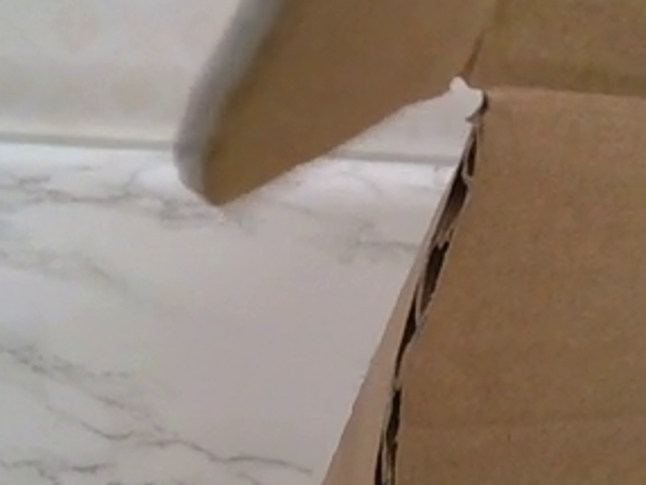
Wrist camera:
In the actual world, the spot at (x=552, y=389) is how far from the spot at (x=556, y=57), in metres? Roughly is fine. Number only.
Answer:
0.05
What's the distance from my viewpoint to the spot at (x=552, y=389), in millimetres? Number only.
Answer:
115
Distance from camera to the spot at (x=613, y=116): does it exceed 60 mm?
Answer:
Yep.
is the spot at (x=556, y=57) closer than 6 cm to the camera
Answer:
Nope.
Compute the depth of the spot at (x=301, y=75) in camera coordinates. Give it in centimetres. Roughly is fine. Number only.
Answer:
6
